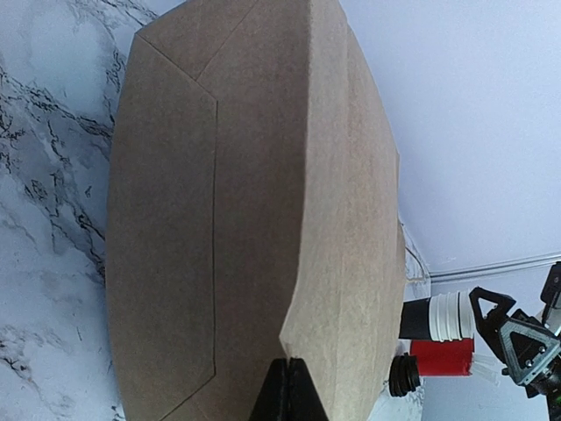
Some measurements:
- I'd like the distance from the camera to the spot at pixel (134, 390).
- 0.125 m.
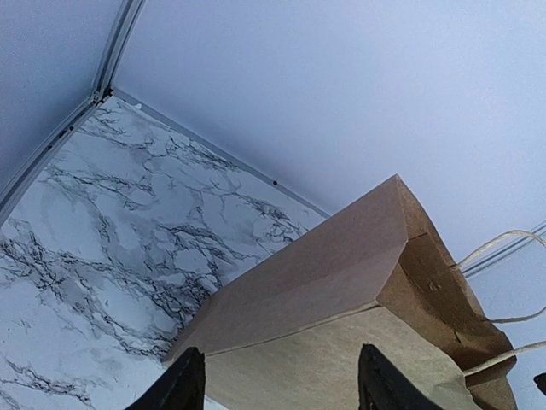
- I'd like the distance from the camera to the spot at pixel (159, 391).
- 0.063 m.
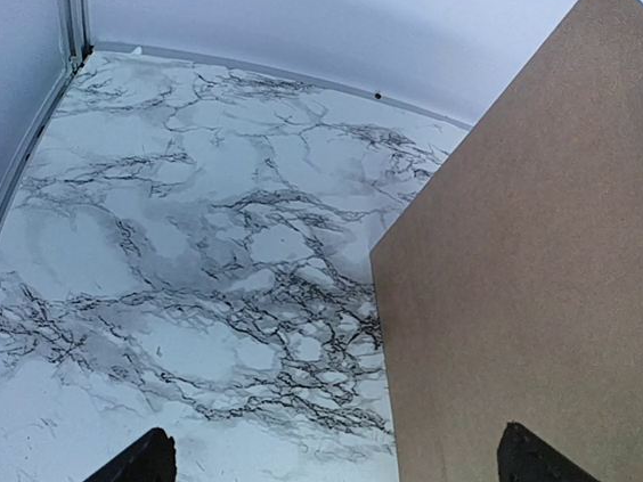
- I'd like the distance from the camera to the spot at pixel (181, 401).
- 0.260 m.
